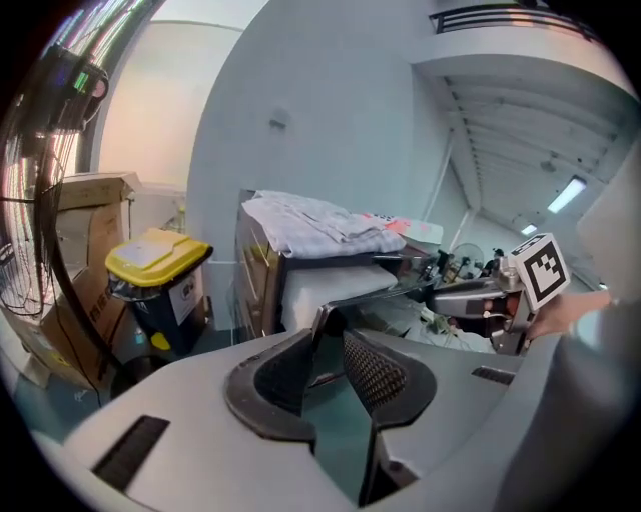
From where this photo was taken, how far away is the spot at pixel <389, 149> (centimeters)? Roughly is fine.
101
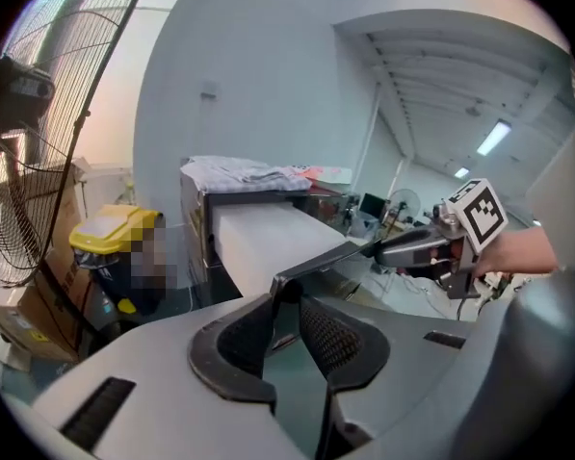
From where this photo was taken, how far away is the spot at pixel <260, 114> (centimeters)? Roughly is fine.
79
